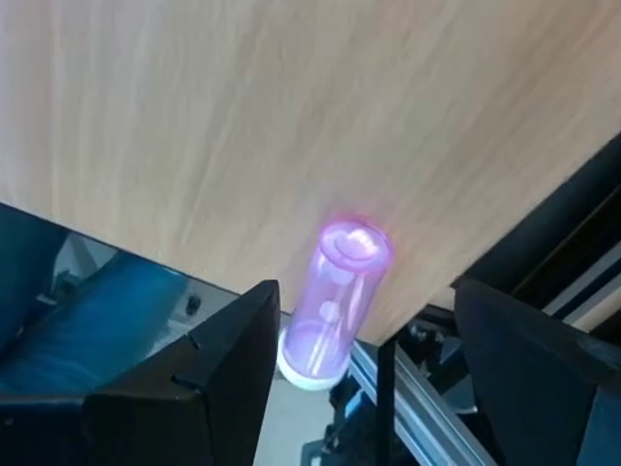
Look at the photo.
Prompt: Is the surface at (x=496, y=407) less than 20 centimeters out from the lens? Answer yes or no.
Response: Yes

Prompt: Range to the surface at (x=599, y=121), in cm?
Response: Roughly 9.6 centimeters

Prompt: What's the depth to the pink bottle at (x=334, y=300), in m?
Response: Roughly 0.140 meters

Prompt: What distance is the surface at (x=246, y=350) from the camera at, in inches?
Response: Roughly 3.1 inches

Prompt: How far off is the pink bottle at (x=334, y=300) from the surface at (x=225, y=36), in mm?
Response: Roughly 84 millimeters

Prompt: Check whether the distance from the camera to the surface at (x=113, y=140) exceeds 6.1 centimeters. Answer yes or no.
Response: Yes

